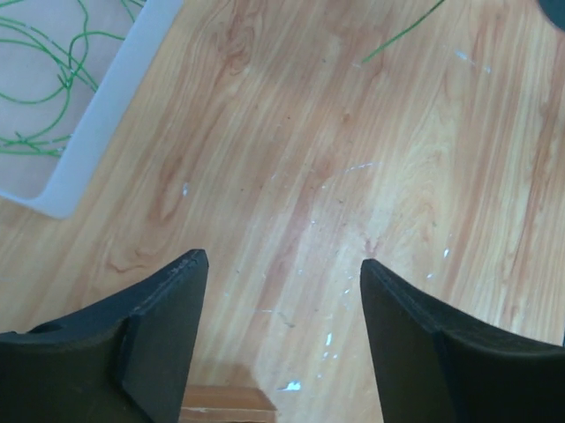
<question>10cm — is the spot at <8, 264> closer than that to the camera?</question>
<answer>no</answer>
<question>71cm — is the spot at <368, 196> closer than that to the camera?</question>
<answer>yes</answer>
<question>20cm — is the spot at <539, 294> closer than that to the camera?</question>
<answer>no</answer>
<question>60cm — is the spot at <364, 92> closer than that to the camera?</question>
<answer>yes</answer>
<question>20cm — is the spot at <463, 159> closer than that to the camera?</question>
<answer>no</answer>
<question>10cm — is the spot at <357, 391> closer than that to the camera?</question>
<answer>no</answer>
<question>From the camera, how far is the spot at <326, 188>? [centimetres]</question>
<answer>30.2cm</answer>
